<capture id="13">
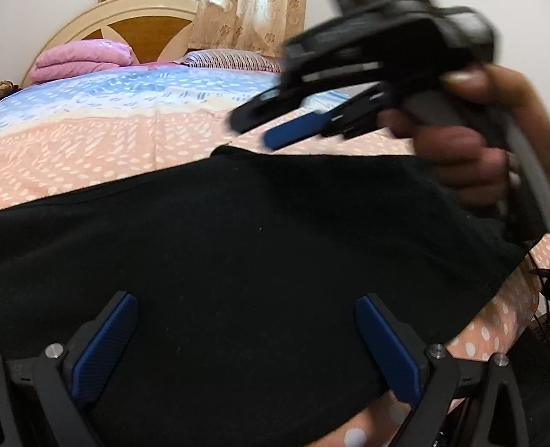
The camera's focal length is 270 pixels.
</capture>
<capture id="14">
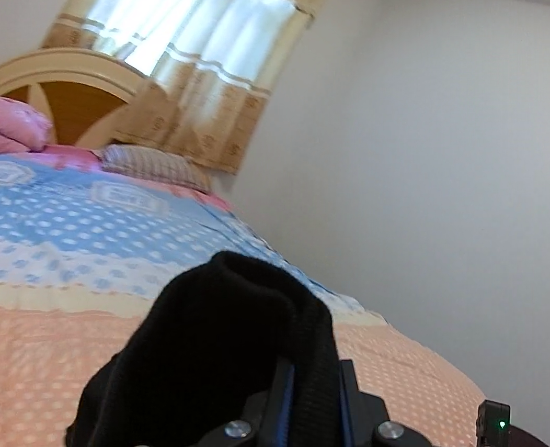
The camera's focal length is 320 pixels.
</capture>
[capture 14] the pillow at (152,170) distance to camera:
151.3 centimetres
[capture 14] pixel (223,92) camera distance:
184.7 centimetres
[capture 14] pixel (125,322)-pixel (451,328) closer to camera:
Pixel (125,322)
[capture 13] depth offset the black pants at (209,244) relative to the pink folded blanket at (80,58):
-72.6 centimetres
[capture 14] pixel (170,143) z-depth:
175.6 centimetres
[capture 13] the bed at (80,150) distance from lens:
21.1 centimetres
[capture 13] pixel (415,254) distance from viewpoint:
14.2 centimetres
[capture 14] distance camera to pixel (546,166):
111.7 centimetres
